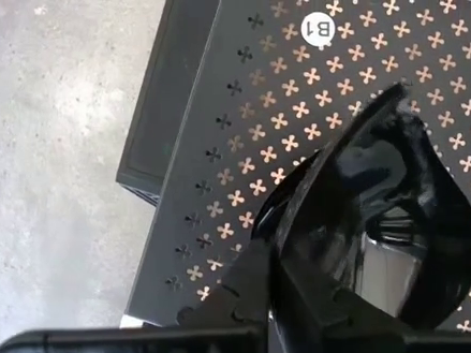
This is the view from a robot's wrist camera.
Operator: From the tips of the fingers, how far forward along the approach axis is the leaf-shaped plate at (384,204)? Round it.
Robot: 3cm
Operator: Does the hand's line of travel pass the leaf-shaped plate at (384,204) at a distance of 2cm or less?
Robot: no
